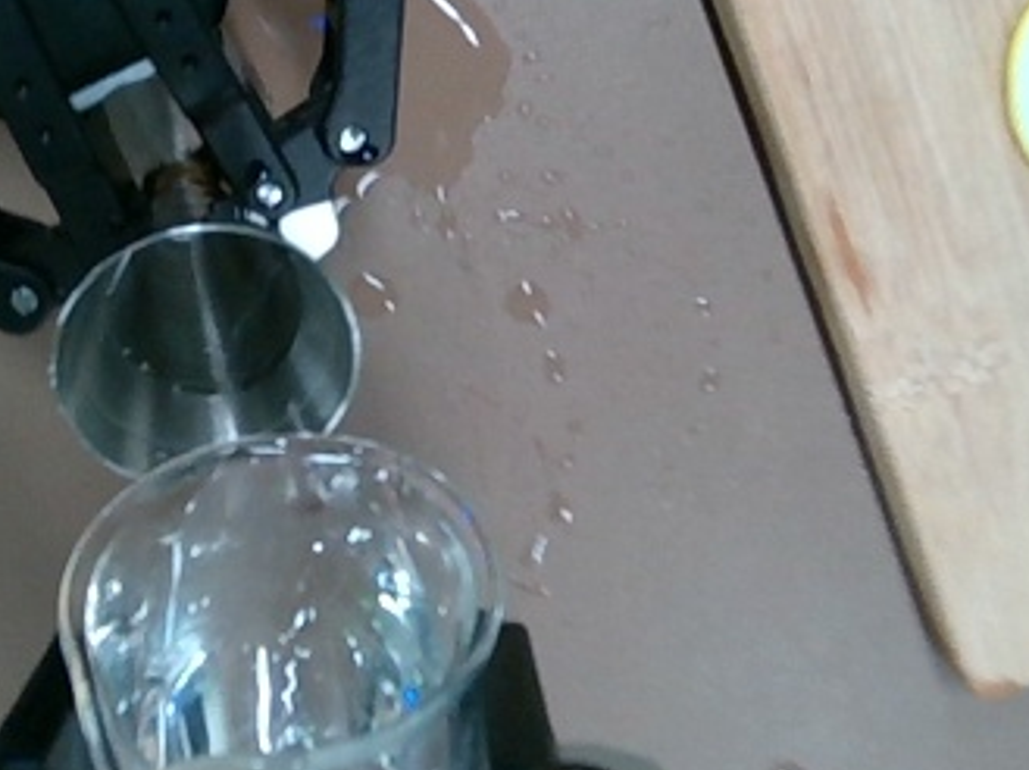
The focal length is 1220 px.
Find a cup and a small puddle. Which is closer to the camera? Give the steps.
Cup: pixel (207, 352), depth ≈ 19.2 cm
Small puddle: pixel (451, 4), depth ≈ 29.5 cm
Compare the depths: 19.2 < 29.5
Answer: cup
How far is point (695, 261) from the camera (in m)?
0.310
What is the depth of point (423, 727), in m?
0.145
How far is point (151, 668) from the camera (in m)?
0.149
